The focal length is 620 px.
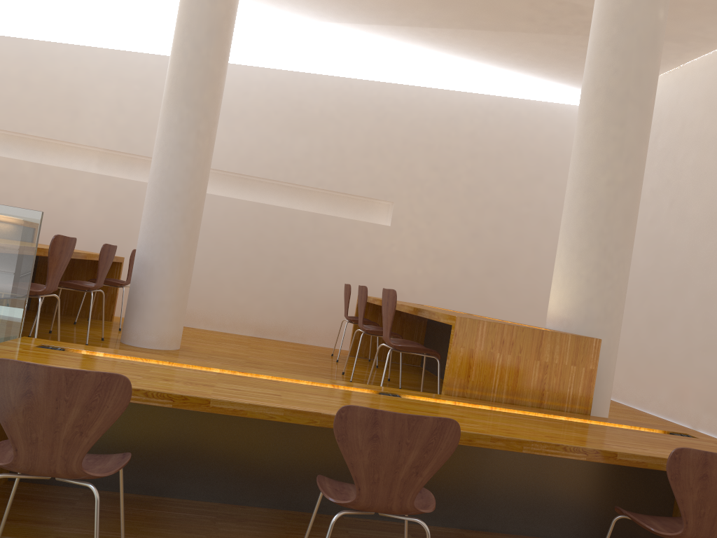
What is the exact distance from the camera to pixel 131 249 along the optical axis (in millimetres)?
6259

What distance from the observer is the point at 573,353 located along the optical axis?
121 inches

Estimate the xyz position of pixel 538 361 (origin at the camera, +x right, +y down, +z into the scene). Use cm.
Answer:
(88, 45, 304)

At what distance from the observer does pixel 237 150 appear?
643 centimetres

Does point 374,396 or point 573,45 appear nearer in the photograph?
point 374,396

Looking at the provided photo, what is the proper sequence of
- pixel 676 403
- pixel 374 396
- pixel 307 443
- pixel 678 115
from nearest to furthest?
pixel 374 396
pixel 307 443
pixel 676 403
pixel 678 115

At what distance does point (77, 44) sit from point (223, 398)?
220 inches

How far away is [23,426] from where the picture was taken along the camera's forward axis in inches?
67.1

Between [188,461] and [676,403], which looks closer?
[188,461]

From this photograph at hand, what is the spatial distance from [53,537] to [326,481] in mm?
1005

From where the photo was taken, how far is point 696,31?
5057 mm

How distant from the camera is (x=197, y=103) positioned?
453cm

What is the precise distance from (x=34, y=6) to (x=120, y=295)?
9.94 ft

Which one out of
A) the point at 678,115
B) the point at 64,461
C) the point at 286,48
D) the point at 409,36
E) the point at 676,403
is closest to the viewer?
the point at 64,461

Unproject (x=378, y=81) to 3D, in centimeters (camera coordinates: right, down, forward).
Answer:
(21, -201, 665)

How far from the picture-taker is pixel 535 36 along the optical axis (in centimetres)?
566

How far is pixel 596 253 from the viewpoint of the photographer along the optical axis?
357 cm

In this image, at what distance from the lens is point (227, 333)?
20.9 ft

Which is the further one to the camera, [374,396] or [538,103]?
[538,103]

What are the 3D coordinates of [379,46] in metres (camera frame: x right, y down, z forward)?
(0.22, -2.36, 6.59)

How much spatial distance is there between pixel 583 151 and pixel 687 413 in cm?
257

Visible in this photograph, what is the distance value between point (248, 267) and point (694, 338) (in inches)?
163

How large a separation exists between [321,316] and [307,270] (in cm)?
51
